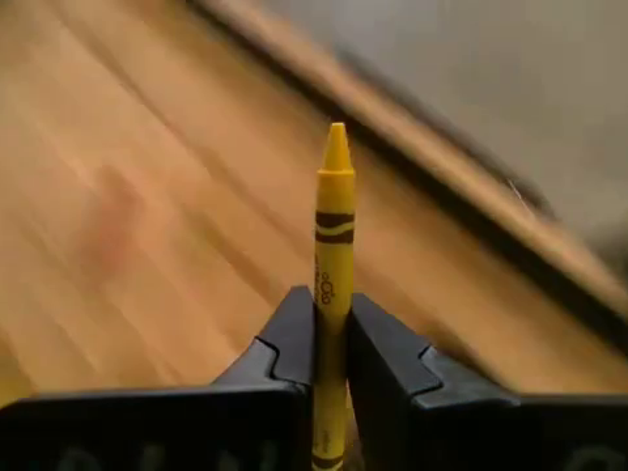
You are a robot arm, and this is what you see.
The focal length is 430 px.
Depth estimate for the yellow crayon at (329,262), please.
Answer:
Approximately 3.5 in.
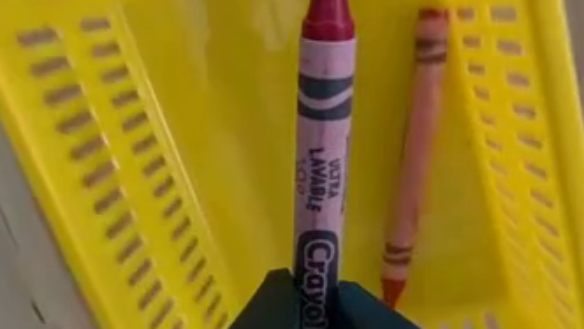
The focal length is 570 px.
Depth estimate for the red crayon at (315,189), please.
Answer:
Approximately 3.8 in.
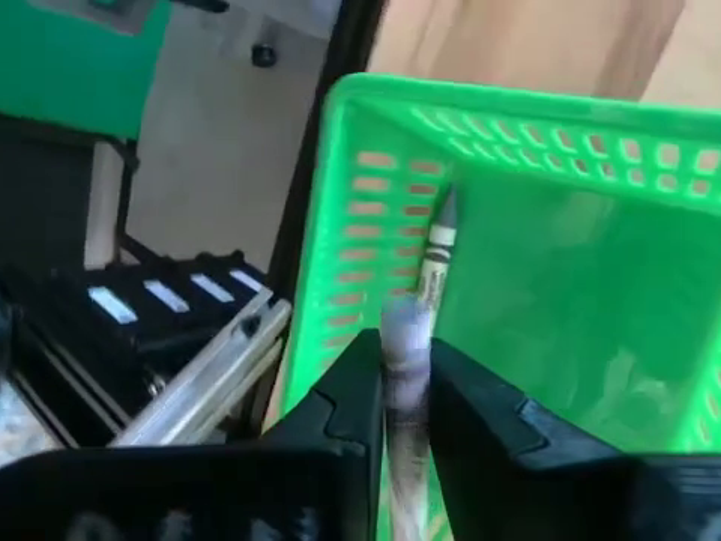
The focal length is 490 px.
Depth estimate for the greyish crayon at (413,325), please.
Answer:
Approximately 3.5 in.
